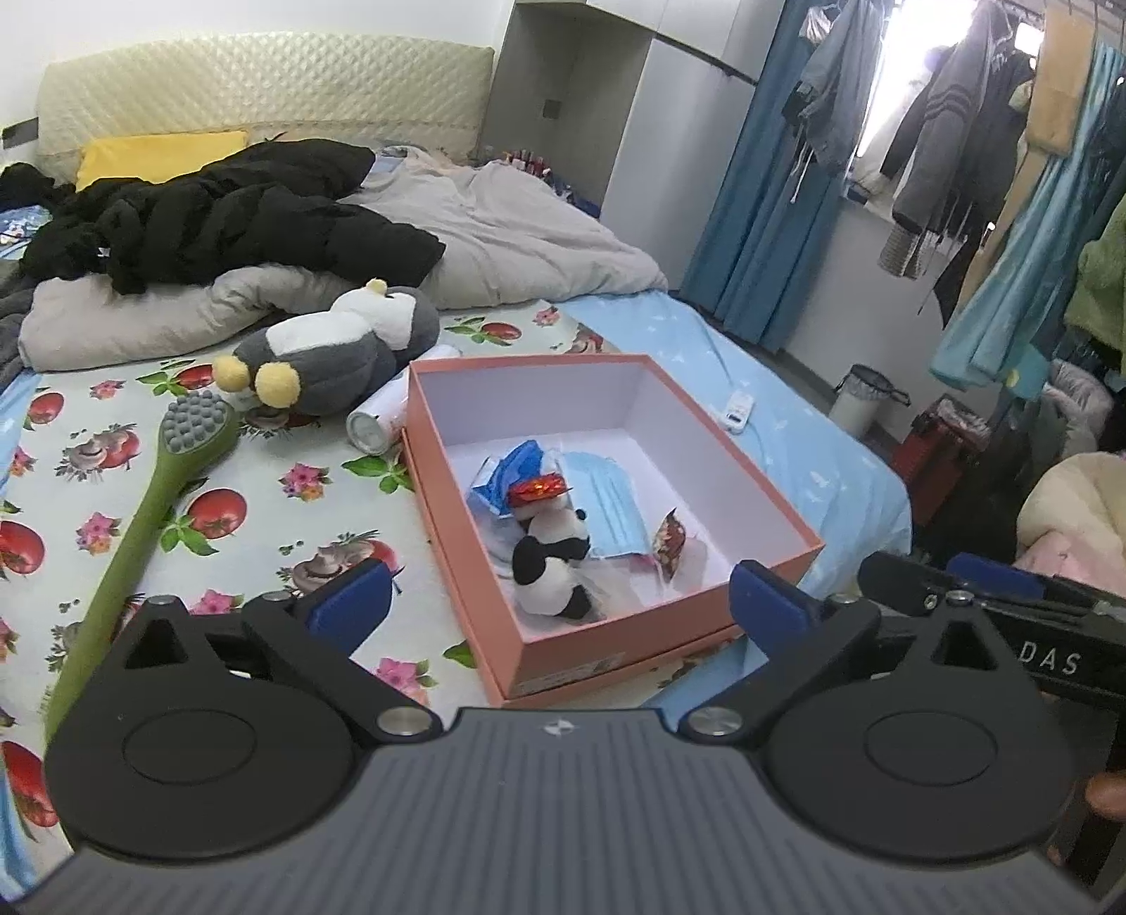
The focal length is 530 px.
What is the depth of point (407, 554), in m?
0.493
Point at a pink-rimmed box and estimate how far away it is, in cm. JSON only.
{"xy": [619, 408], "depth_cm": 70.6}
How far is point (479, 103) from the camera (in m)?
1.859
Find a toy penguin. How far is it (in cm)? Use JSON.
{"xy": [314, 363], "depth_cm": 52.7}
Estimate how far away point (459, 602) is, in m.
0.428
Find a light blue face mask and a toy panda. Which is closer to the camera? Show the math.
Light blue face mask: at (599, 487), depth ≈ 58.6 cm
Toy panda: at (549, 589), depth ≈ 43.5 cm
Compare the depths: 43.5 < 58.6
Closer to the camera: toy panda
